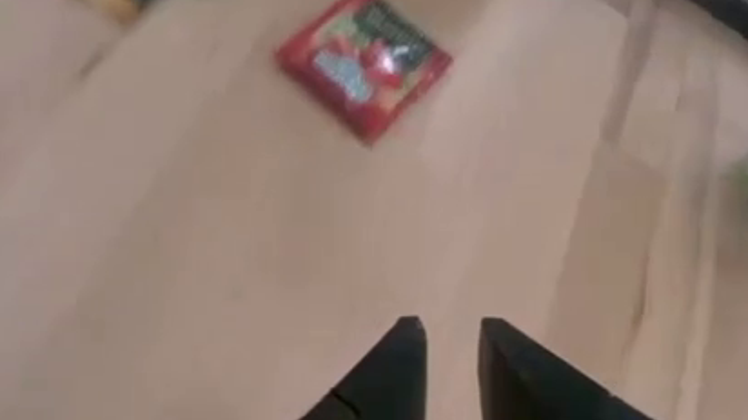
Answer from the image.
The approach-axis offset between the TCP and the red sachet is 8.8 inches.
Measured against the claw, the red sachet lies left.
